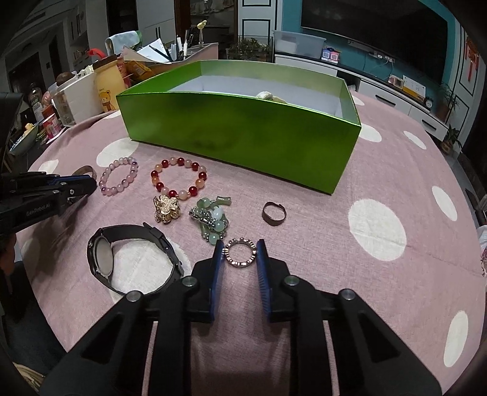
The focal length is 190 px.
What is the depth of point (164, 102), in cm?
16.0
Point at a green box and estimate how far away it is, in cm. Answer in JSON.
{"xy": [296, 143], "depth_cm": 14.0}
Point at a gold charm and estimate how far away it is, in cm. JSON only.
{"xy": [168, 209], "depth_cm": 13.8}
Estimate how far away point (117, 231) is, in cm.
12.0
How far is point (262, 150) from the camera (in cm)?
16.1
